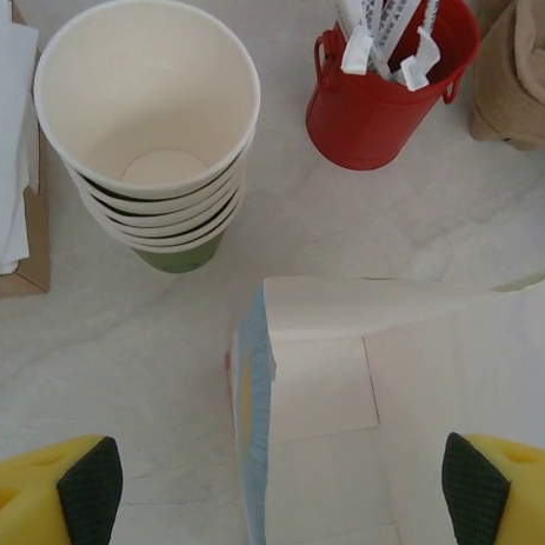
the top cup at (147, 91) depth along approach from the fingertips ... 0.19 m.
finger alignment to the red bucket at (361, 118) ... Right by 0.06 m, up by 0.03 m.
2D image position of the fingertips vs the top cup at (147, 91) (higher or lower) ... Lower.
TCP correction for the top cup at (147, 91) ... Left by 0.07 m, up by 0.06 m.
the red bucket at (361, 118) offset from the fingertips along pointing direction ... 0.28 m.
